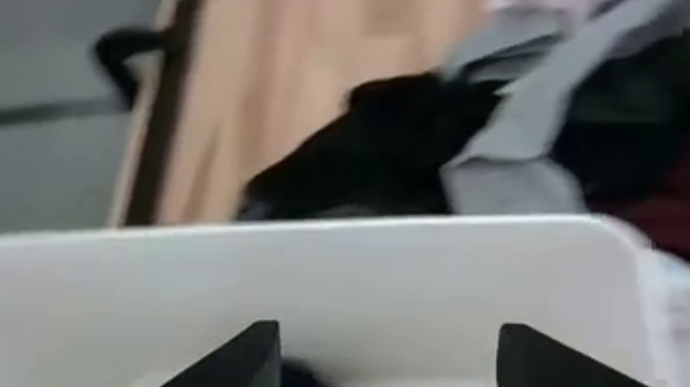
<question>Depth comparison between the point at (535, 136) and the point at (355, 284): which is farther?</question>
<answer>point at (535, 136)</answer>
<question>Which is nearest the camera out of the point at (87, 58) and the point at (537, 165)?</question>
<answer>point at (537, 165)</answer>
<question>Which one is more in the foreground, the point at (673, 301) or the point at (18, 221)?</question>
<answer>point at (673, 301)</answer>
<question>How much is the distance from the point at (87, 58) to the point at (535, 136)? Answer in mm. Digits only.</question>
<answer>1787</answer>
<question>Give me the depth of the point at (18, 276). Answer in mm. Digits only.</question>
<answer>322</answer>
